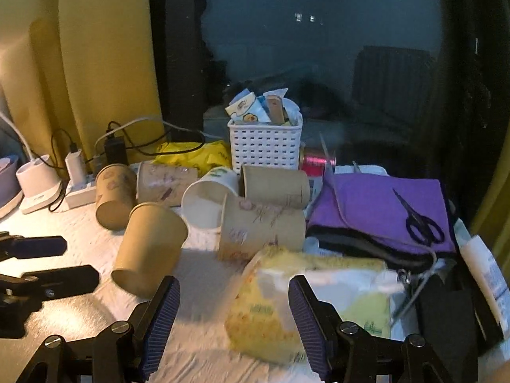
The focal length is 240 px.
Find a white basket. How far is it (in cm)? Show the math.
Position in the image: (268, 146)
Edge pixels: (229, 137), (301, 132)
Span in pixels = sqrt((301 - 229)^2 + (137 - 132)^2) = 72 px
Physical span: about 9.7 cm
Depth = focal length * physical span / span in pixels = 240 * 9.7 / 72 = 32.3 cm
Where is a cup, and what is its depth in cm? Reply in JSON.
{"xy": [154, 237], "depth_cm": 21.9}
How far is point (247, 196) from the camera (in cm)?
27.6
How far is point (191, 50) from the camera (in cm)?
35.4
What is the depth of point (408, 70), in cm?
44.9
